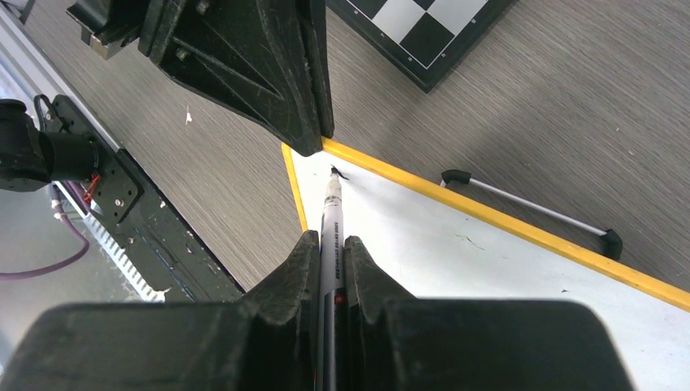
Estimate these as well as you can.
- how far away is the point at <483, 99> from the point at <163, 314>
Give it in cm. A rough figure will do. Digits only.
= 34
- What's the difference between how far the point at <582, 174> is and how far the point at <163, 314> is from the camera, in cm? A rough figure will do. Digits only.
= 26
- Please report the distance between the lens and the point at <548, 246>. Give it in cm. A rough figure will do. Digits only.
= 15
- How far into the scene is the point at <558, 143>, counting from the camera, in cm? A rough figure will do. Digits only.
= 30
